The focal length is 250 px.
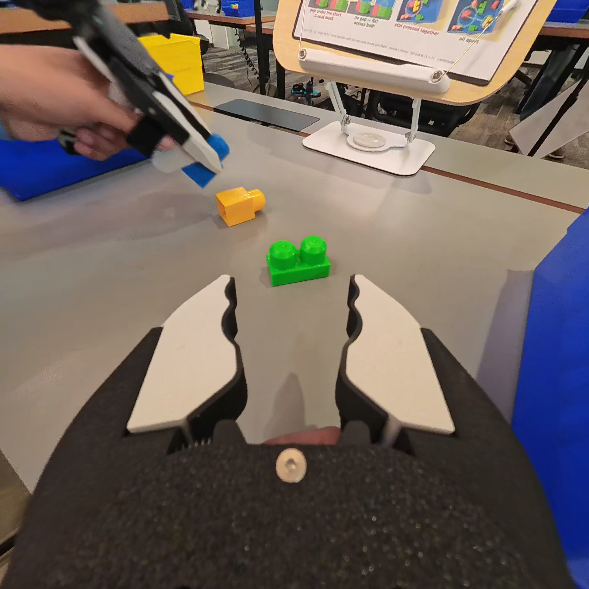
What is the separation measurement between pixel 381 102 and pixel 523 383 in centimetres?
182.3

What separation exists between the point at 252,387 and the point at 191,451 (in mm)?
152

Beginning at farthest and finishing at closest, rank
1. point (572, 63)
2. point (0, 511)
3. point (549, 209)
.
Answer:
1. point (572, 63)
2. point (549, 209)
3. point (0, 511)

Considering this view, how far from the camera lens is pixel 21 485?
161 mm

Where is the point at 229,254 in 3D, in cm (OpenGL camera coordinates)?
(-7.7, 4.8, -29.2)

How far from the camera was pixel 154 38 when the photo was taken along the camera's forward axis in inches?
24.35

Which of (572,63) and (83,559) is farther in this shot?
(572,63)

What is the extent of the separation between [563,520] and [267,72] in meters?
3.216

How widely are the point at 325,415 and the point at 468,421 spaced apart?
0.139 m

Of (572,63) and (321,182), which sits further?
(572,63)

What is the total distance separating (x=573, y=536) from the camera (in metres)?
0.101

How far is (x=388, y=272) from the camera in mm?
279

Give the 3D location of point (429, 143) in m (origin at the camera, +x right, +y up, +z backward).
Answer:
(0.268, 0.300, -0.492)

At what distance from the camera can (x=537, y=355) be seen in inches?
7.57

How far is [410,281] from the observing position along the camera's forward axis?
27.1 centimetres

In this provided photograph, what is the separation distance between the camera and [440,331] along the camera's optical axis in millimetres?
232

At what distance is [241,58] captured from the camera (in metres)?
4.084

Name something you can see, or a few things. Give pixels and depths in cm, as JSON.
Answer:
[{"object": "blue block", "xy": [200, 175], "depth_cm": 29.8}, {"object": "white stand", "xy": [369, 146], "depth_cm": 46.3}, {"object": "blue bin", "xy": [557, 350], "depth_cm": 16.9}, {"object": "yellow bin", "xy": [178, 60], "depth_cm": 60.3}]
